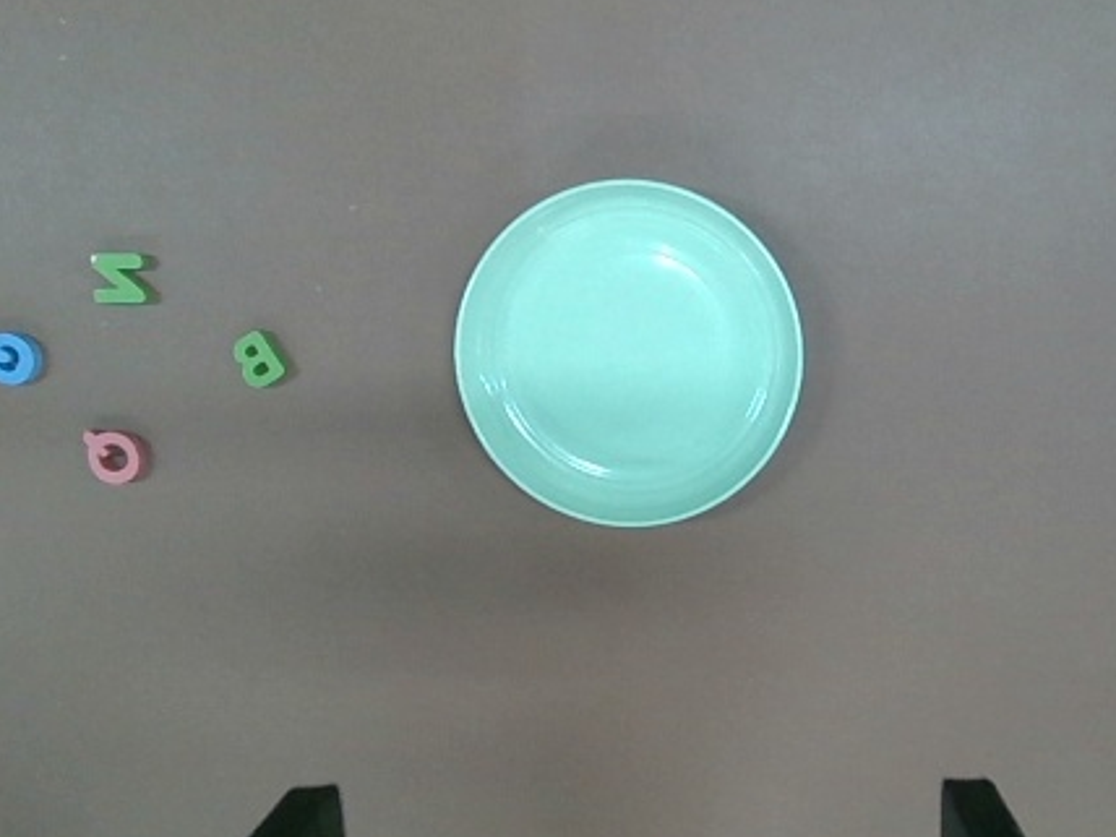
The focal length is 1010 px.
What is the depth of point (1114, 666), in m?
0.622
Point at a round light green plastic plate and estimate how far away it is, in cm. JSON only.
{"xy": [627, 335], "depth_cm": 59.3}
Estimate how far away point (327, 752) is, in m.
0.655
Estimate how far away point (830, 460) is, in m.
0.606
